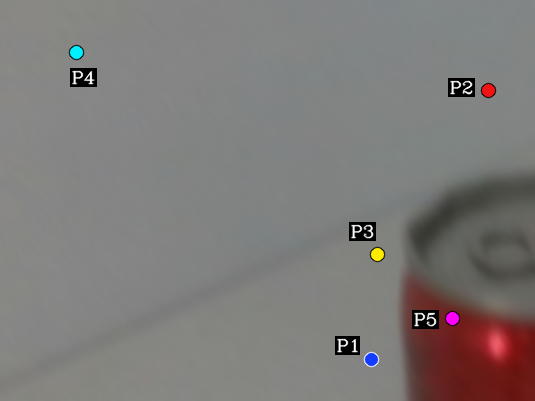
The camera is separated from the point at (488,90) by 61 cm.
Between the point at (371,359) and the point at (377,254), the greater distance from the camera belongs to the point at (377,254).
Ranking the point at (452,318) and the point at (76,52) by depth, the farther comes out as the point at (76,52).
